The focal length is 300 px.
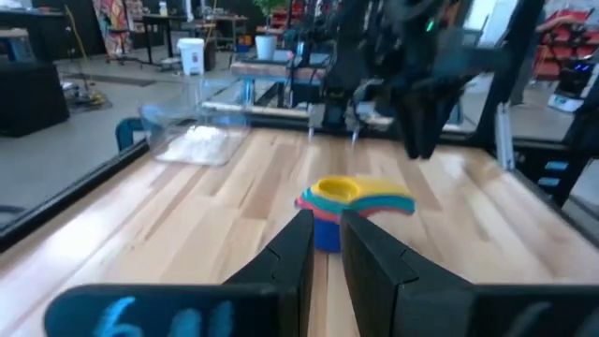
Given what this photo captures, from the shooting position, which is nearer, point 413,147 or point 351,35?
point 413,147

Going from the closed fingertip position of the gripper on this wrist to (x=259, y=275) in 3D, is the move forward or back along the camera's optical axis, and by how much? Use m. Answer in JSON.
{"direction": "back", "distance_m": 0.049}

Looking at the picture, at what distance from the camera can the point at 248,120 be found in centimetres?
77.6

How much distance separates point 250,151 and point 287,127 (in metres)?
0.170

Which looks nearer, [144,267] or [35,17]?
[144,267]

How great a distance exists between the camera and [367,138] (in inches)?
30.06

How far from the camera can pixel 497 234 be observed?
0.432m

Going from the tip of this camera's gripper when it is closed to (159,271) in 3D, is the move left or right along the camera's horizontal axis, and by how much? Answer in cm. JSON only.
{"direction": "left", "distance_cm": 16.6}

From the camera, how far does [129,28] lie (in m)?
4.339

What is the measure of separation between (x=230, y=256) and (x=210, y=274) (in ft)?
0.116

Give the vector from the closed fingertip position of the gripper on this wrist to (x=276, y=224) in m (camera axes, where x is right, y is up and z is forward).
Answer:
(-0.045, -0.054, 0.313)

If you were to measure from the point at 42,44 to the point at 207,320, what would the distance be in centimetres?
478.2

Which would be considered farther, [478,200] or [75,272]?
[478,200]

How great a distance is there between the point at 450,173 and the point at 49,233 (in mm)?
659

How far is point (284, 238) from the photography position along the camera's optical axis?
7.9cm

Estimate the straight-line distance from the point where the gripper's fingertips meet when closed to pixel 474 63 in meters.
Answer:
0.224

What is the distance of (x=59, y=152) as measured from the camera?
2.502m

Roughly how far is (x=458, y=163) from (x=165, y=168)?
23.58 inches

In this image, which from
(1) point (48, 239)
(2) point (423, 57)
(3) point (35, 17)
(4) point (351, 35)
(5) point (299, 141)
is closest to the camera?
(2) point (423, 57)

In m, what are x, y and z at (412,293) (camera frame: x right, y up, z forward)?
(0.020, -0.022, 0.055)

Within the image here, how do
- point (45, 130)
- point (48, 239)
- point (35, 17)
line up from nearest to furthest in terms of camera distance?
1. point (48, 239)
2. point (45, 130)
3. point (35, 17)

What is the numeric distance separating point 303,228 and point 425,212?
43.3cm

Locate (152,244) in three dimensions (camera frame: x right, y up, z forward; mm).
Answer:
(-183, -90, 369)

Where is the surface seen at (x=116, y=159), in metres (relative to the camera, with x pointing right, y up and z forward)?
(-0.328, 0.021, 0.532)

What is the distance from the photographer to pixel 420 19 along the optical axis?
306 millimetres

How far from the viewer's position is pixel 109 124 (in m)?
3.170

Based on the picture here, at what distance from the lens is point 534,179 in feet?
2.325
